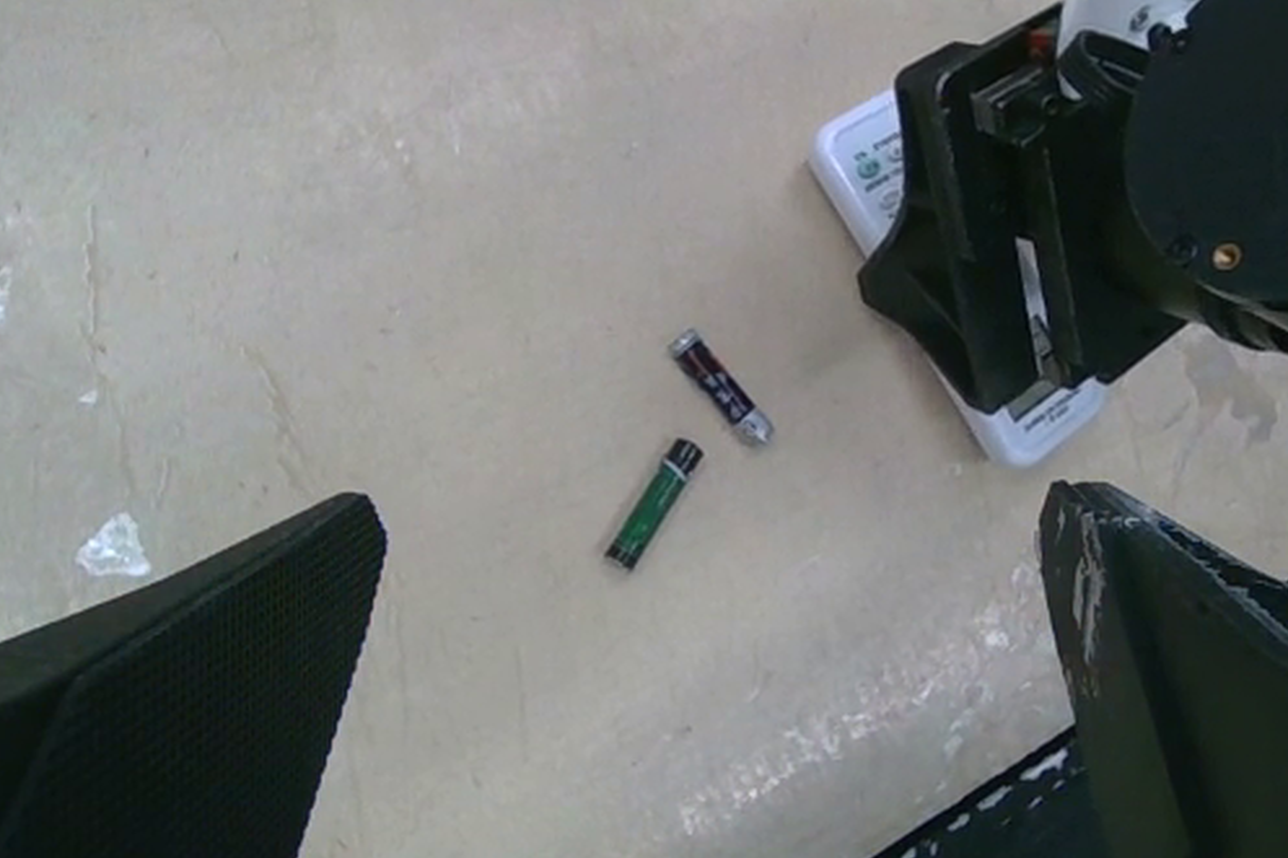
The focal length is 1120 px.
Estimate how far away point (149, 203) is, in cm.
31.6
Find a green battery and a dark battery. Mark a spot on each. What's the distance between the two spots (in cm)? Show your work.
Green battery: pixel (680, 462), depth ≈ 34.4 cm
Dark battery: pixel (688, 348), depth ≈ 35.3 cm
Gap in the image plane ≈ 3.5 cm
Depth gap = 35.3 - 34.4 = 0.9 cm
Total distance = √(gap in the image plane² + depth gap²) = √(3.5² + 0.9²) = 3.6 cm
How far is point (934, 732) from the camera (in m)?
0.36
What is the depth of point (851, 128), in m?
0.37
